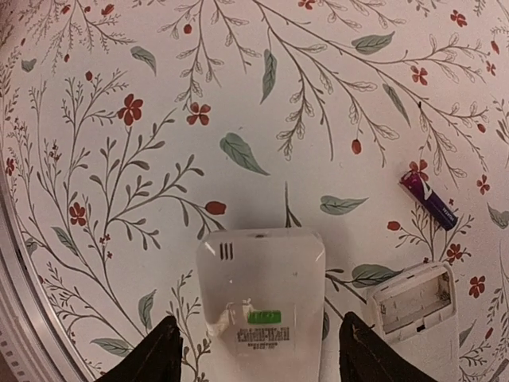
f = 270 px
Q: If you extend the line from the white remote seen at [261, 286] through the dark battery seen at [427, 200] beyond the dark battery seen at [427, 200], does it keep heading right or left horizontally?
A: Right.
Q: If a sheet were pulled sideways across the picture so it covered the white remote seen at [261, 286] before the dark battery seen at [427, 200], which side would it come from, right or left?
A: Left.
